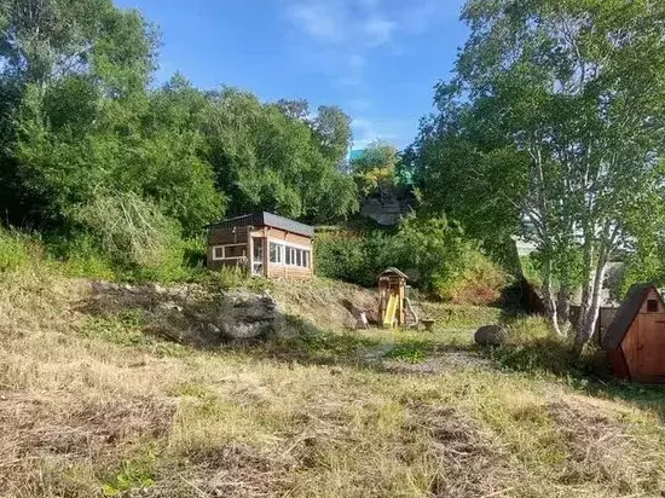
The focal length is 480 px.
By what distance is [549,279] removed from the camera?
37.5 feet

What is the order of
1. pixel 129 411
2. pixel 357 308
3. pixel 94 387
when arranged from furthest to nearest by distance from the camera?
pixel 357 308, pixel 94 387, pixel 129 411

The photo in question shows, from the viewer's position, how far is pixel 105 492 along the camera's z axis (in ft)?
9.97

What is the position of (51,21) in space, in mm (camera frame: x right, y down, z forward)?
(-8056, -6368, 14575)

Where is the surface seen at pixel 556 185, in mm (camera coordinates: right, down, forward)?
(4409, -1167, 9840)

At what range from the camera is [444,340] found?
504 inches

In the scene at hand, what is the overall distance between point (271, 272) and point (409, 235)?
7.84 metres

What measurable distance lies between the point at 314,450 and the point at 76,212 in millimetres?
11288

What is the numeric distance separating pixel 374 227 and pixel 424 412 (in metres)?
20.7

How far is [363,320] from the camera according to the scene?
16.0 metres

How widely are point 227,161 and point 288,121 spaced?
4489 millimetres

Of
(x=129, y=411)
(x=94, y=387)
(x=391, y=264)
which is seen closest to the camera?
(x=129, y=411)

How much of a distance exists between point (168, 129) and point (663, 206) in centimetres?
1441

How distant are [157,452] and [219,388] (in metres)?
2.02

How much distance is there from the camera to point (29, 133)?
12677mm

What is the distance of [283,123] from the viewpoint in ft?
78.3

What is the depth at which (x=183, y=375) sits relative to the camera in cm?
645

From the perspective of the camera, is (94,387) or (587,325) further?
(587,325)

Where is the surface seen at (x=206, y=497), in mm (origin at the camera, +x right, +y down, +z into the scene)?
(-843, 1662, 2984)

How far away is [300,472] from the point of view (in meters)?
3.48

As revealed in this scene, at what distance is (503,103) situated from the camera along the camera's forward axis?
9.68m

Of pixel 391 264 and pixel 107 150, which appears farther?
pixel 391 264
